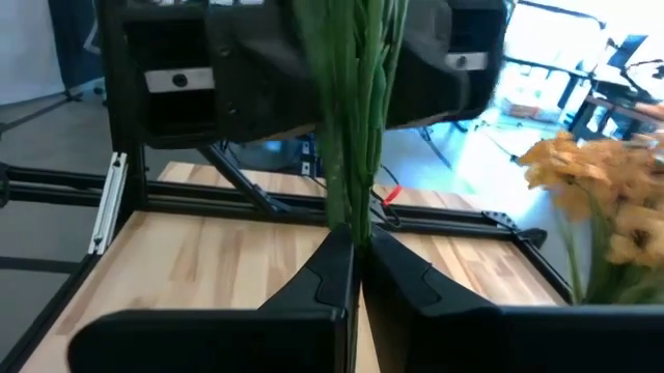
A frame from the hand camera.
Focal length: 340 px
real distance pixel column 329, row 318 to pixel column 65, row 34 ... 389.9 centimeters.
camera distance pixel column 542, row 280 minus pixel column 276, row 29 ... 46.7 centimeters.
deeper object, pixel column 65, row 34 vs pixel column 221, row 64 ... Pixel column 65, row 34.
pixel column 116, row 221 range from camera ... 51.1 centimeters.
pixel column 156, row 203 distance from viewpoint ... 57.5 centimeters.
